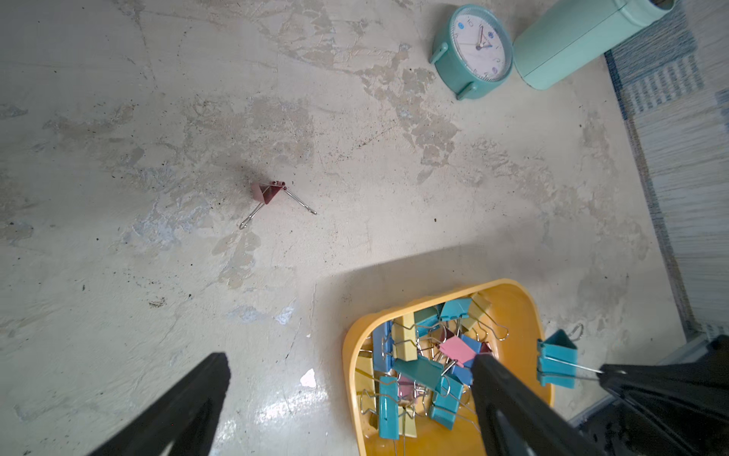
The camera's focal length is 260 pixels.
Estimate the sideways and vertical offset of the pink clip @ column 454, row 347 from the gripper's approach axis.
12.3 cm right, then 17.9 cm down
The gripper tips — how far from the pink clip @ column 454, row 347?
approx. 26.3 cm
